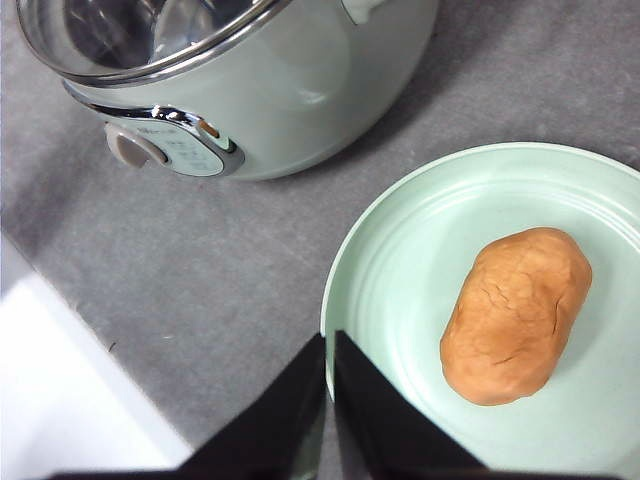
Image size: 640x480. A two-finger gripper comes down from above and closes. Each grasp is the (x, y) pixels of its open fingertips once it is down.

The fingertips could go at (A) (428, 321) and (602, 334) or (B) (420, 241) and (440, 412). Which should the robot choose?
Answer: A

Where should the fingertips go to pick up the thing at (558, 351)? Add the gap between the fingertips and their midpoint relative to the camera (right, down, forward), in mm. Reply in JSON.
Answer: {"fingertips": [[444, 287], [591, 349]], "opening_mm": 72, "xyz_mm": [91, 38, 224]}

